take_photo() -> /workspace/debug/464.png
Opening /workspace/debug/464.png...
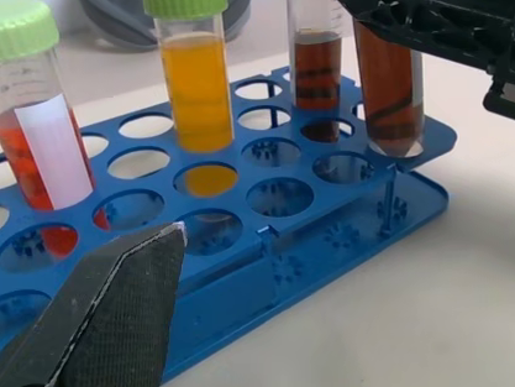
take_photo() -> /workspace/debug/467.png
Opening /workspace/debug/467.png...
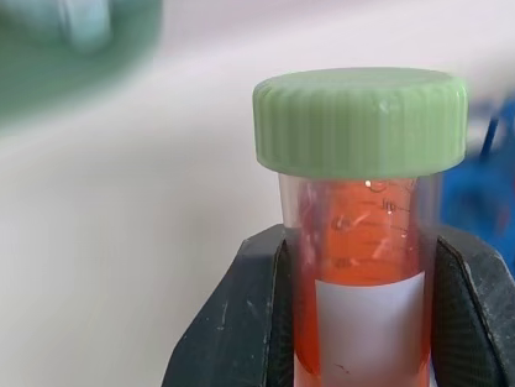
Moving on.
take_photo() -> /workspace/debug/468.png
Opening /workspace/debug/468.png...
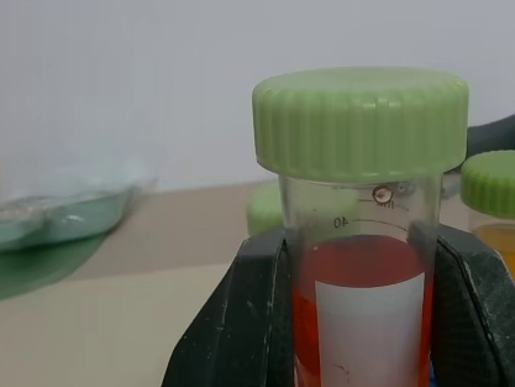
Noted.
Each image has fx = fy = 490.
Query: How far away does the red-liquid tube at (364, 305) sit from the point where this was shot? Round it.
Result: 7 centimeters
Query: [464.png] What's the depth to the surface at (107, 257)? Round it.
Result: 8 centimeters
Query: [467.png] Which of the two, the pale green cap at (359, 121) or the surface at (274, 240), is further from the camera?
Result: The surface at (274, 240)
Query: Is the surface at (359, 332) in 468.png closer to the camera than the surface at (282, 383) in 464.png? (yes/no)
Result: Yes
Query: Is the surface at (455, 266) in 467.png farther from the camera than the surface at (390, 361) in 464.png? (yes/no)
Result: No
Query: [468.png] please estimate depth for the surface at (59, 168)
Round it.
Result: 56 centimeters
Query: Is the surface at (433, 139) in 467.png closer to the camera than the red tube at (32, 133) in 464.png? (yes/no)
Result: Yes
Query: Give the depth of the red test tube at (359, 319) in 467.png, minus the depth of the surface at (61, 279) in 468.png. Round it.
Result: -33 centimeters
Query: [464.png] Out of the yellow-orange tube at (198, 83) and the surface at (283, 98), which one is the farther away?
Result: The surface at (283, 98)
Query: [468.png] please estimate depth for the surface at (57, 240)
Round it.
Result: 46 centimeters
